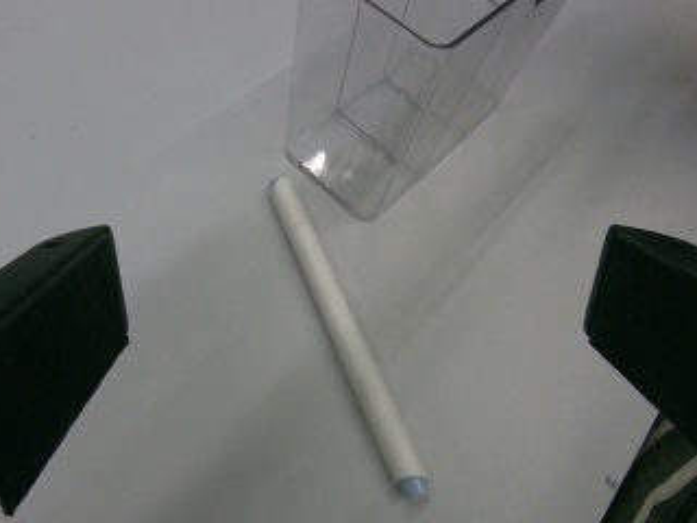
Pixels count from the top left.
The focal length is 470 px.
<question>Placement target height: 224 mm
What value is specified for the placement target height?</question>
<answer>224 mm</answer>
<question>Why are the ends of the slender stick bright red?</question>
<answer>They are light blue, not red.</answer>
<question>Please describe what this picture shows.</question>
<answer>A white, pen-like stick with light blue ends lies on a pale surface beside a clear plastic container, with dark gripper fingers visible at the left and right edges.</answer>
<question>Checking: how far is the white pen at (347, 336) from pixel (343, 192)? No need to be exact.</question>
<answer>0.07 m.</answer>
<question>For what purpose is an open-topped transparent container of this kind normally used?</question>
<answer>It is normally used for holding or storing small items.</answer>
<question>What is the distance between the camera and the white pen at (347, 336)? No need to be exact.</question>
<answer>0.19 m.</answer>
